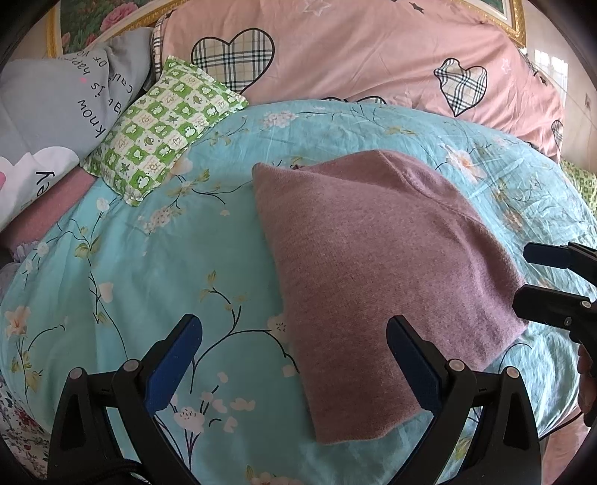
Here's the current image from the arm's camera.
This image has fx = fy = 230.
[request] How much greater is the camera distance to the surface at (262, 447) than to the surface at (406, 368)? Measure in cm. Tell me briefly.
[reply] Something like 3.8 centimetres.
[request] Tell me how far it is between the surface at (466, 158) and the surface at (333, 110). Measure in cm. Tell me briefly.
[reply] Just about 30.9 centimetres.
[request] What's the range from the camera to the surface at (412, 359)? Measure in cm. Tell me briefly.
[reply] Estimated at 8.2 centimetres.
[request] From the camera, how far is the surface at (333, 110)? Measure in cm. Tell me briefly.
[reply] Around 43.3 centimetres.
[request] Let me know the depth of the surface at (466, 158). Measure in cm. Tell me briefly.
[reply] 35.9 centimetres.
[request] Check whether the surface at (291, 248) lies at a greater depth than the surface at (430, 199). True or false?
[reply] false
